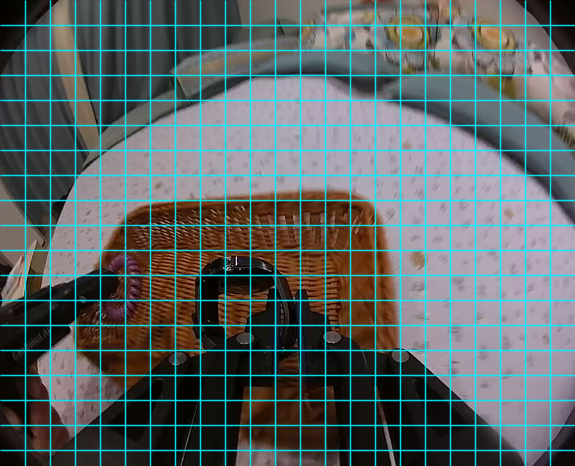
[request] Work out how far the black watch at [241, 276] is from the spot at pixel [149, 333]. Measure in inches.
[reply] 5.8
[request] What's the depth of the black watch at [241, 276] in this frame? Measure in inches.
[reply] 4.9
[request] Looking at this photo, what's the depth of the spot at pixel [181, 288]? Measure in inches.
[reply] 8.3
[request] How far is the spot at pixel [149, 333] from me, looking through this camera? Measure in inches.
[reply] 7.1
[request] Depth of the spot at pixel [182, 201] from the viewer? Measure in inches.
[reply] 8.8
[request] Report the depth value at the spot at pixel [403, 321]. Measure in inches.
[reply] 6.5
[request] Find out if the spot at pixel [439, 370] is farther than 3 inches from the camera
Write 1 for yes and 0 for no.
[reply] 1
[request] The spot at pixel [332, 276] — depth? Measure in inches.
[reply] 7.8
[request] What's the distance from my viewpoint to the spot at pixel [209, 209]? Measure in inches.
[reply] 8.4
